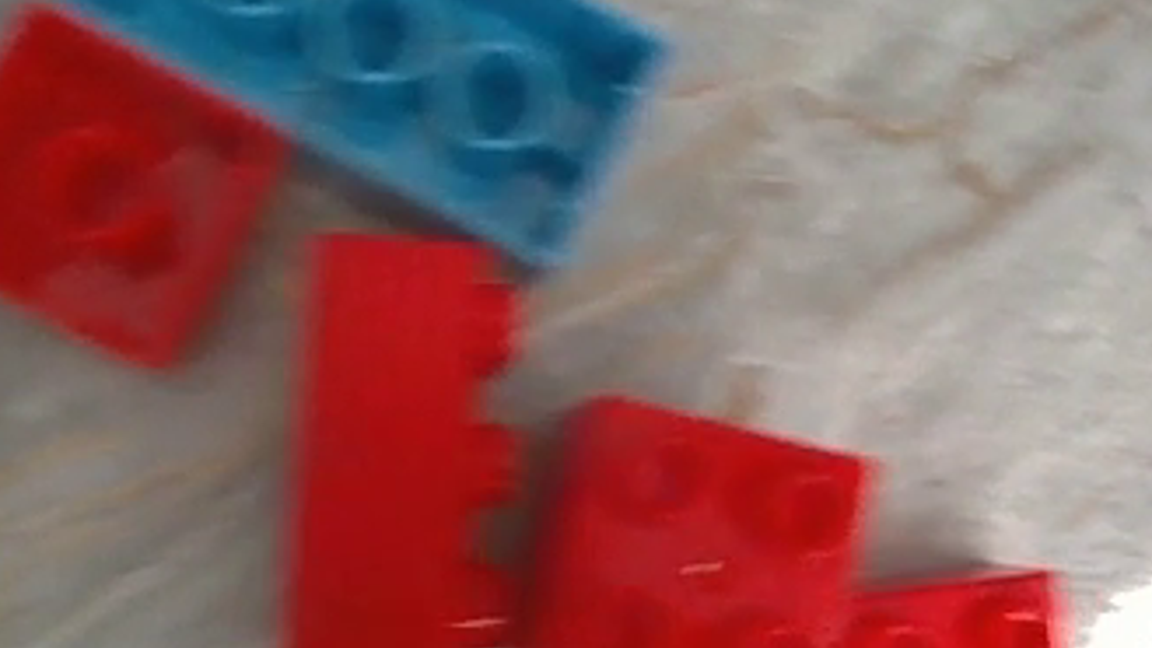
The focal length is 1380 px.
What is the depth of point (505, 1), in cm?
16.8
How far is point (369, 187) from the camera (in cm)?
18.1
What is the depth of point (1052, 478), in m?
0.192
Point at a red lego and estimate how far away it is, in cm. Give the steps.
Location: (89, 187)
Endpoints: (28, 307), (158, 66)
Apparent size = √((158 − 28)² + (307 − 66)²) = 274 px
Actual size ≈ 3.1 cm
Depth = focal length × actual size ÷ apparent size = 1380 × 3.1 ÷ 274 = 15.6 cm
